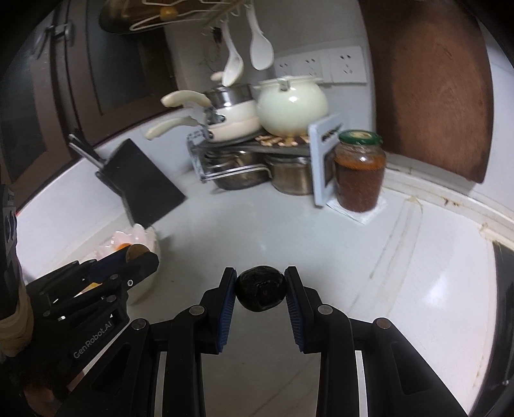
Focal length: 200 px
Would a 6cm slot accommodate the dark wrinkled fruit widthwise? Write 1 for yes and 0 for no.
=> 1
